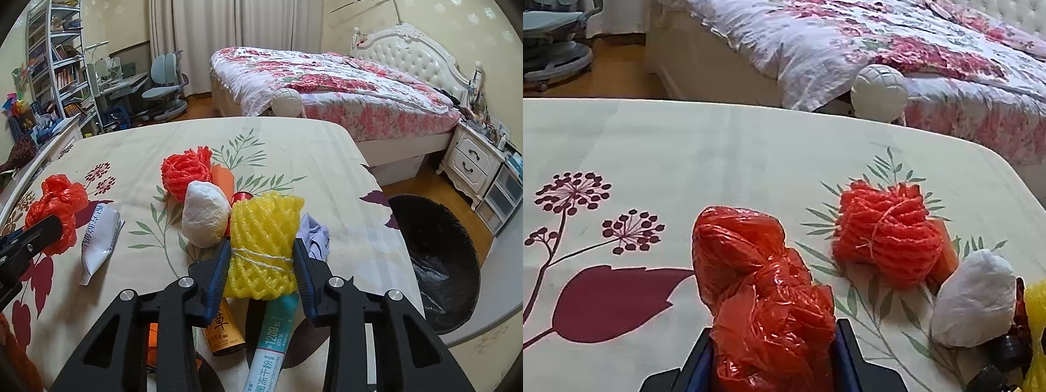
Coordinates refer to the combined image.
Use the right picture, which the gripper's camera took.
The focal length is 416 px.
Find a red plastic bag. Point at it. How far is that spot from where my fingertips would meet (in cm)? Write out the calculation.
Where the fingertips would meet: pixel (771, 343), depth ≈ 13.1 cm
Red plastic bag: pixel (762, 322), depth ≈ 10.1 cm
Forward = object depth - fingertip depth = 10.1 - 13.1 = -3.0 cm
Right of the fingertips ≈ -0.2 cm
Down from the fingertips ≈ -1.3 cm
Straight-line distance = sqrt(forward^2 + right^2 + down^2) = sqrt((-3.0)^2 + (-0.2)^2 + (-1.3)^2) = 3.3 cm
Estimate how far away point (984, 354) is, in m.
0.216
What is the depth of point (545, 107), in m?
0.373
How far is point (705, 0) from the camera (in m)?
1.097
